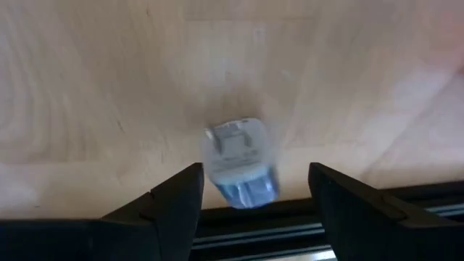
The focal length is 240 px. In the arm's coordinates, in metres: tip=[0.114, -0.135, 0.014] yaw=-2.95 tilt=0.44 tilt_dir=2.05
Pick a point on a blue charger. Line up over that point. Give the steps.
Blue charger: pixel (238, 161)
Where the gripper would land: (251, 153)
Offset right in the picture: about -0.007 m
Offset up in the picture: about -0.001 m
Picture right, in the arm's axes = (cos(yaw), sin(yaw)) = (cos(-2.95), sin(-2.95)) = (-0.982, -0.190)
Picture up, in the arm's axes = (-sin(yaw), cos(yaw)) = (0.190, -0.982)
Move = offset right * picture right + offset up * picture up = -0.007 * (-0.982, -0.190) + (-0.001) * (0.190, -0.982) = (0.007, 0.002) m
Goal = tip + move = (0.114, -0.135) + (0.007, 0.002) = (0.121, -0.133) m
Length of the move = sqrt(0.007^2 + 0.002^2) = 0.007 m
Lined up before moving (within 0.02 m)? 0.007 < 0.02, so yes
